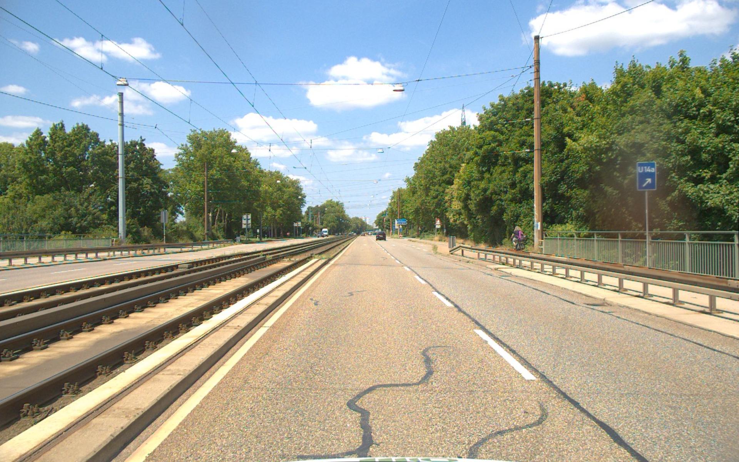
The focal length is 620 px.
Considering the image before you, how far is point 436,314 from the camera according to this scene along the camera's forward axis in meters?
11.0

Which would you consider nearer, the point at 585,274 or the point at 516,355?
the point at 516,355

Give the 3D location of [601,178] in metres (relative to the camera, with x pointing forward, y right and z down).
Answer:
(34.21, 12.42, -2.59)

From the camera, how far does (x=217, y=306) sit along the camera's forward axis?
442 inches

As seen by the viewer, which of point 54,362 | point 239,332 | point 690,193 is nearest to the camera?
point 54,362

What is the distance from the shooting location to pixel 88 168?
57354mm

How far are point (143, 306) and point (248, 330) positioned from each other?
391 centimetres

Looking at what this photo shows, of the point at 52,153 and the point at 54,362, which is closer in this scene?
the point at 54,362

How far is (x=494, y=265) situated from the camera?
25611 millimetres

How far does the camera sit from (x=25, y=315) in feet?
34.5

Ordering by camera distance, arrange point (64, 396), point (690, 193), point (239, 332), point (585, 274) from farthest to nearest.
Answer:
point (690, 193) → point (585, 274) → point (239, 332) → point (64, 396)

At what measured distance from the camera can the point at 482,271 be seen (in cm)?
2281

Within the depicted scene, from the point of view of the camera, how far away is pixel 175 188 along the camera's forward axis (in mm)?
77303

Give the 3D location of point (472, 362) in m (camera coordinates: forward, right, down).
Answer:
(7.14, 1.11, 1.48)

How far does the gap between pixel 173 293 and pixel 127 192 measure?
51931mm

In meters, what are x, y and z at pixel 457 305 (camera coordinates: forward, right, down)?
(12.56, 1.66, 1.51)

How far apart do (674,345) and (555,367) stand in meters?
2.32

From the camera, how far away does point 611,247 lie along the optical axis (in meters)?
24.2

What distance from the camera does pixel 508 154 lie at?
42182 millimetres

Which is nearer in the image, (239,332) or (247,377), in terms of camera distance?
(247,377)

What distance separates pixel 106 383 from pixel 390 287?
1044cm

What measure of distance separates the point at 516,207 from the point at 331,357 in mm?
34940

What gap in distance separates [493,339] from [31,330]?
6680mm
